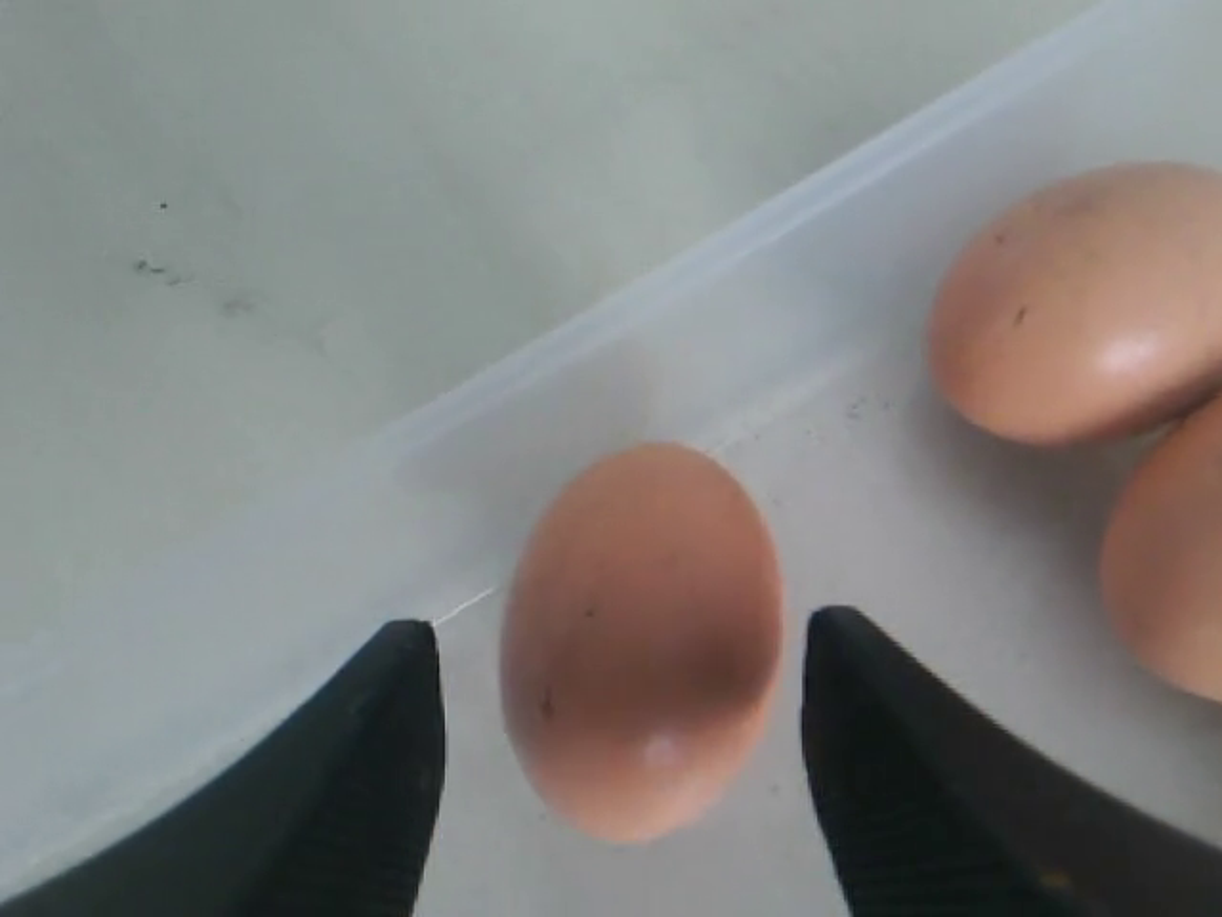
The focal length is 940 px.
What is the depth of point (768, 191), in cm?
20.8
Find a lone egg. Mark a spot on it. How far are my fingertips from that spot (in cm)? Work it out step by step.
Where the fingertips would meet: pixel (620, 685), depth: about 12.0 cm
Lone egg: pixel (638, 639), depth: about 12.1 cm
Forward = object depth - fingertip depth = 12.1 - 12.0 = 0.1 cm
Right of the fingertips: about 0.2 cm
Down from the fingertips: about -0.6 cm
Straight-line distance = sqrt(forward^2 + right^2 + down^2) = sqrt(0.1^2 + 0.2^2 + (-0.6)^2) = 0.6 cm
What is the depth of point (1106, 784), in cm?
15.3
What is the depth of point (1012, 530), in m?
0.171
